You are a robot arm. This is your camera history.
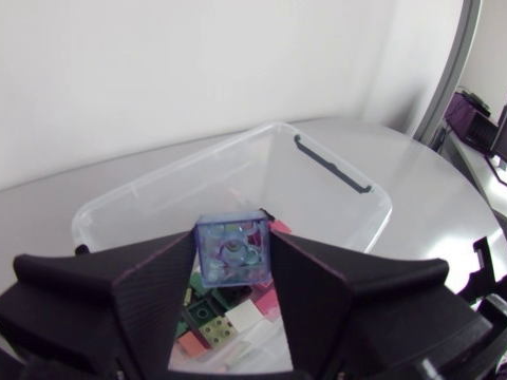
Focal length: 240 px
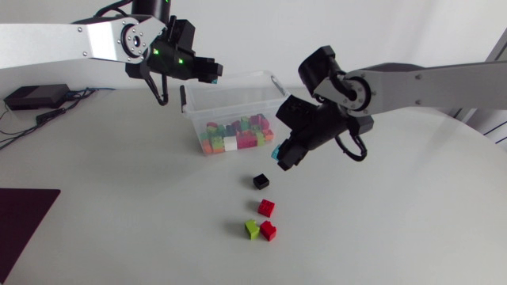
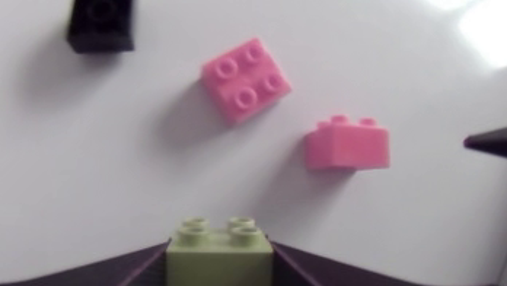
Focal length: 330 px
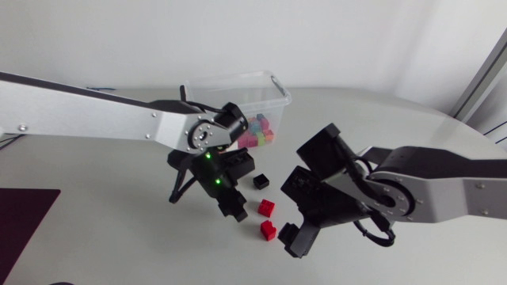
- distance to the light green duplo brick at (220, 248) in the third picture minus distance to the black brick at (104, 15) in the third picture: -47 millimeters
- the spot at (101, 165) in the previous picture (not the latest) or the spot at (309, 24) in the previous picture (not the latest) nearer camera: The spot at (101, 165) in the previous picture (not the latest)
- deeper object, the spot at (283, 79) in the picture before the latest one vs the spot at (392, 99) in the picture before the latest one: The spot at (392, 99) in the picture before the latest one
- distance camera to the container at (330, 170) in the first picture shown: 292 millimeters
